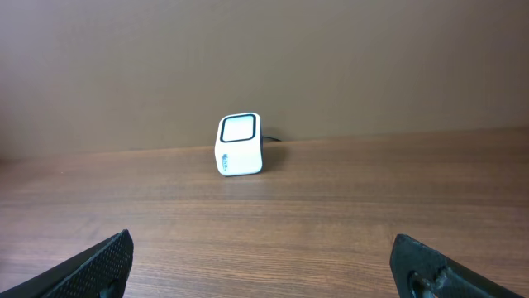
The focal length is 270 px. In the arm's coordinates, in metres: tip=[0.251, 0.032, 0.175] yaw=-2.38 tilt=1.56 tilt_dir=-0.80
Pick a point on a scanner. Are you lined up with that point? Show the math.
Scanner: at (240, 145)
Going straight down, the gripper lands: below the image
Error right in the image: about -0.064 m
Error up in the image: about 0.392 m
Image right, in the arm's axes = (cos(yaw), sin(yaw)) = (cos(-2.38), sin(-2.38)) = (-0.724, -0.690)
Image up, in the arm's axes = (-sin(yaw), cos(yaw)) = (0.690, -0.724)
Move = error right * image right + error up * image up = -0.064 * (-0.724, -0.690) + 0.392 * (0.690, -0.724) = (0.317, -0.240) m
New position = tip + move = (0.251, 0.032) + (0.317, -0.240) = (0.568, -0.208) m
Distance to move = sqrt(0.317^2 + (-0.240)^2) = 0.398 m
Lined up (within 0.02 m)? 0.398 >= 0.02, so no
